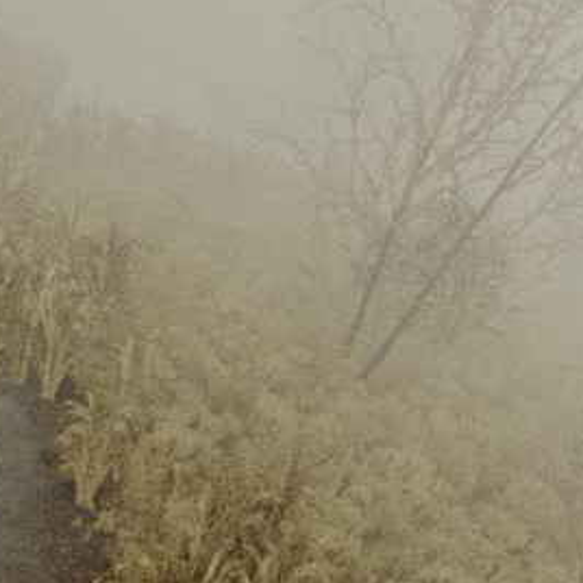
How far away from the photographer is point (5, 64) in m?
25.2

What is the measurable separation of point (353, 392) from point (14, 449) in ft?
19.2

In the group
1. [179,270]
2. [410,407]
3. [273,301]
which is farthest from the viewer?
[273,301]

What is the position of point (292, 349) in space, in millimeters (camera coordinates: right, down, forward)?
(-18, 996, 11670)

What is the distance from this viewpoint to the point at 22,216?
1379 centimetres

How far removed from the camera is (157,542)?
658 centimetres

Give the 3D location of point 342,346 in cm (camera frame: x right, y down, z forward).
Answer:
(91, 107, 1301)

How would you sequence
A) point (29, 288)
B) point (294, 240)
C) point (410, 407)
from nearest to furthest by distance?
point (29, 288) < point (410, 407) < point (294, 240)

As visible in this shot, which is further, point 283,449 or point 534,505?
point 534,505

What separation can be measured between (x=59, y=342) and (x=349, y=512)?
13.6 ft

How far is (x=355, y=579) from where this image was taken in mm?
7314

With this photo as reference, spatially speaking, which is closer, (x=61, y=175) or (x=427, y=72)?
(x=61, y=175)

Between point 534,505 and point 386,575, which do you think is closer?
point 386,575

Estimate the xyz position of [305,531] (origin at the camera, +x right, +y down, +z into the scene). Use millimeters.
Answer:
(135, 2666, 7570)

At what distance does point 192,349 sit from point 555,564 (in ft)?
19.1

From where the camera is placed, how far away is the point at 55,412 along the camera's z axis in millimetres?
8701

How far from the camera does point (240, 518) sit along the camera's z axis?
18.8 feet

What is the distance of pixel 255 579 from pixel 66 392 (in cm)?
428

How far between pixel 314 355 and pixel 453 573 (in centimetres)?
522

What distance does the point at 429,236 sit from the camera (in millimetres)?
15717
